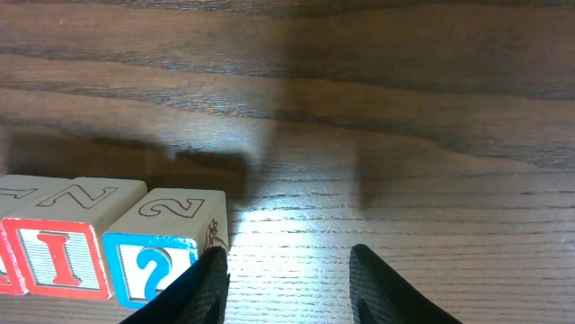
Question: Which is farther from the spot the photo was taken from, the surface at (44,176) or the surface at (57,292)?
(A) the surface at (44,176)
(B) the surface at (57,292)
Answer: A

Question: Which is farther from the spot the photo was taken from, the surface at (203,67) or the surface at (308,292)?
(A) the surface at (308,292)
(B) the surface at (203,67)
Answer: A

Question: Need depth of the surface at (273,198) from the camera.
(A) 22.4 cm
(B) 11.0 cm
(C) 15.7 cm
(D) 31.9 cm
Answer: B

